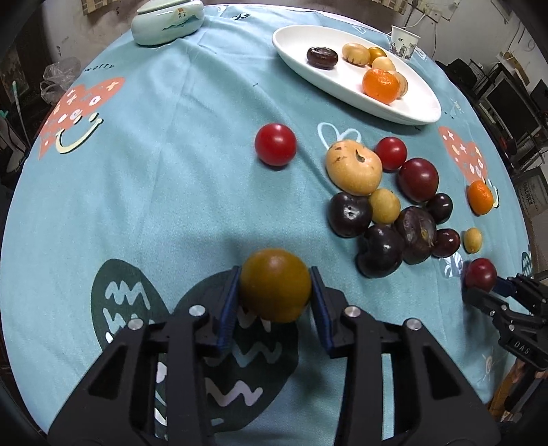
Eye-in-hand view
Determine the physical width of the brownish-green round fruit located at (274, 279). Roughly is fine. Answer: Around 4 centimetres.
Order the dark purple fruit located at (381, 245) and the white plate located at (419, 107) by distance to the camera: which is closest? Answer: The dark purple fruit.
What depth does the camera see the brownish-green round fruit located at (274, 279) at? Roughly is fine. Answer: Around 9 centimetres.
